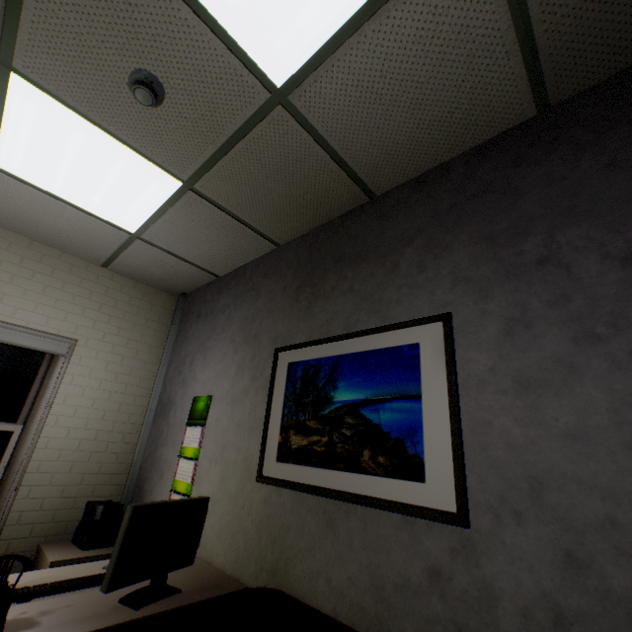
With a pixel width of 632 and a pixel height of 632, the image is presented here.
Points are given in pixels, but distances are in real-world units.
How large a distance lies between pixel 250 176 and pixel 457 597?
243 cm

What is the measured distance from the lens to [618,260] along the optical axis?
1187 mm

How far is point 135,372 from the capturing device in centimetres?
361

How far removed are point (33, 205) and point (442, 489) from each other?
3596 millimetres

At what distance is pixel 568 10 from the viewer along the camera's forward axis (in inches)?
48.9

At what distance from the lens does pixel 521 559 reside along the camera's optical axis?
3.55 feet

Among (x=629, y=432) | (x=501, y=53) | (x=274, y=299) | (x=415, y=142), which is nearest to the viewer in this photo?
(x=629, y=432)

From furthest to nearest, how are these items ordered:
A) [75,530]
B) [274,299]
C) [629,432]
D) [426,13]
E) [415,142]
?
[75,530], [274,299], [415,142], [426,13], [629,432]

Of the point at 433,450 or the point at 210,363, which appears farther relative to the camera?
the point at 210,363

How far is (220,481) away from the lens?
230 centimetres

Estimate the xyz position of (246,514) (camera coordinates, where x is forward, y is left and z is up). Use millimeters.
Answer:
(2012, 443, -1267)

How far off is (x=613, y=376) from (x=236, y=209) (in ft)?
7.86

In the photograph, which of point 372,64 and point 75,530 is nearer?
point 372,64

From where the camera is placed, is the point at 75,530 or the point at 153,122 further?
the point at 75,530

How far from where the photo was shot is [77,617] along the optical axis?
134 centimetres

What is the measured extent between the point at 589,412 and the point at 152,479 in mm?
3340

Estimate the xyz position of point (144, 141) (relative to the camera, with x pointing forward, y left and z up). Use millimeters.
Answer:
(1975, 1071, 1089)

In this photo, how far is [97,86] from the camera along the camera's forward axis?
168 cm

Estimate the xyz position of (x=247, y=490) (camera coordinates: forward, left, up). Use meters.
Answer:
(2.08, 0.45, -1.15)

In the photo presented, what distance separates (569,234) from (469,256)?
15.6 inches

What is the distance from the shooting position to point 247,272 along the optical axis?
10.3ft

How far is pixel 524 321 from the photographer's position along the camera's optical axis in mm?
1327

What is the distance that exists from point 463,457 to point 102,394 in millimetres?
3516
